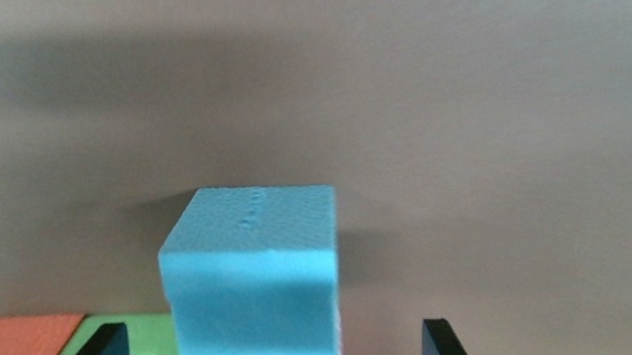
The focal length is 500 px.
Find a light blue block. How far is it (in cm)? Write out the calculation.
Pixel: (249, 254)
Endpoints: (168, 298), (337, 291)
Size in the image = sqrt((337 - 168)^2 + (298 - 291)^2) = 169 px
Physical size: about 5.5 cm
Depth = focal length * physical size / size in the image = 500 * 5.5 / 169 = 16.3 cm
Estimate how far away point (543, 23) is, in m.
0.190
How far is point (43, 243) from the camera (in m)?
0.229
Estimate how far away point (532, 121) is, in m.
0.202
